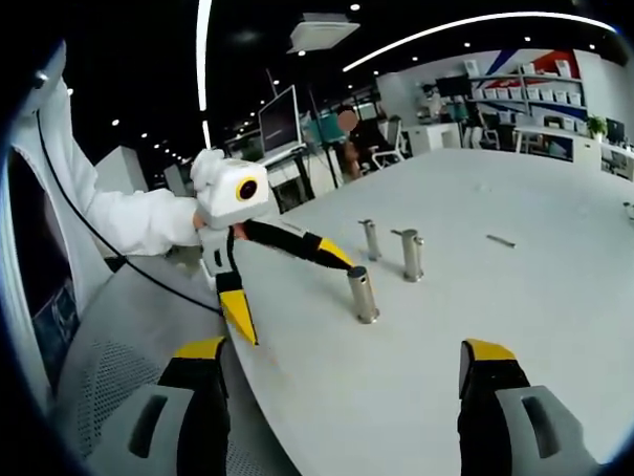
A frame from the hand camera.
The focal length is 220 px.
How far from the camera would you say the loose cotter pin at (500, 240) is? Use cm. 25.2 centimeters.
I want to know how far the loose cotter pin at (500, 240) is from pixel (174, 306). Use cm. 48.6 centimeters.
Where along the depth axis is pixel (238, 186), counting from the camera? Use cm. 20.6 centimeters.
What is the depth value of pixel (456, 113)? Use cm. 316.0 centimeters.
